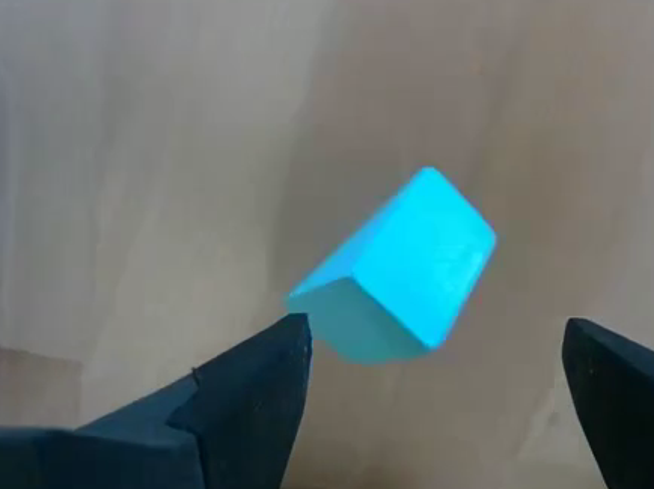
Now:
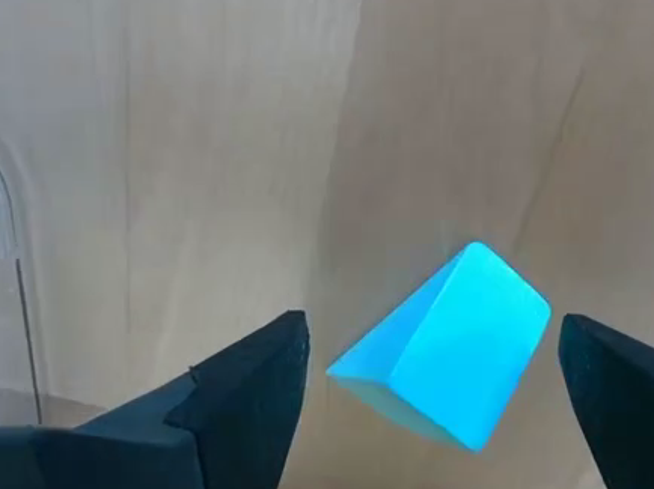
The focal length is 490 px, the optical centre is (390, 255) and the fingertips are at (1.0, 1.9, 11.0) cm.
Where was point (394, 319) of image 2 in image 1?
[354, 240]
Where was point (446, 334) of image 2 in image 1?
[406, 239]
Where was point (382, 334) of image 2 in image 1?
[344, 250]
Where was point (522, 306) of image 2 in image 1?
[469, 224]
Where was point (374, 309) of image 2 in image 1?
[334, 236]
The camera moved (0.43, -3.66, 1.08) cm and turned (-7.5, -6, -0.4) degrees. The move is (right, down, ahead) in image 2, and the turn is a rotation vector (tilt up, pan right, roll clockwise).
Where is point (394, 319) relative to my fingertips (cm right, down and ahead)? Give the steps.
In image 1: (354, 240)
Lens distortion: small
Without the rotation = (354, 240) rotated by (7.5, 6, 0.4) degrees = (406, 175)
Disparity in y = 175 - 319 = -144 px
Pixels from centre = 175 - 255 = -80 px
Depth = (focal length * move down - pixels from centre * move ahead) / disparity = (490 * (-3.66) - (-80) * 1.08) / (-144) = (-1793.4 - (-86.4)) / (-144) = -1707 / (-144) = 11.9 cm
Right of the camera = (x - centre x) * depth / focal length = (394 - 390) * 11.9 / 490 = 0.1 cm
Down from the camera = (y - centre y) * depth / focal length = (319 - 255) * 11.9 / 490 = 1.6 cm
Offset = (right, down, depth) - fingertips = (0.1, 1.6, 11.9) - (1.0, 1.9, 11.0) = (-0.9, -0.3, 0.9) cm
Between the fingers? maybe
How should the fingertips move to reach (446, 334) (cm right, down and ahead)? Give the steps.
In image 1: (406, 239)
Lens distortion: small
Without the rotation = (406, 239) rotated by (7.5, 6, 0.4) degrees = (459, 174)
Disparity in y = 174 - 334 = -160 px
Pixels from centre = 174 - 255 = -81 px
Depth = (focal length * move down - pixels from centre * move ahead) / disparity = (490 * (-3.66) - (-81) * 1.08) / (-160) = (-1793.4 - (-87.48)) / (-160) = -1705.92 / (-160) = 10.7 cm
Right of the camera = (x - centre x) * depth / focal length = (446 - 390) * 10.7 / 490 = 1.2 cm
Down from the camera = (y - centre y) * depth / focal length = (334 - 255) * 10.7 / 490 = 1.7 cm
Offset = (right, down, depth) - fingertips = (1.2, 1.7, 10.7) - (1.0, 1.9, 11.0) = (0.2, -0.2, -0.3) cm
Between the fingers? yes
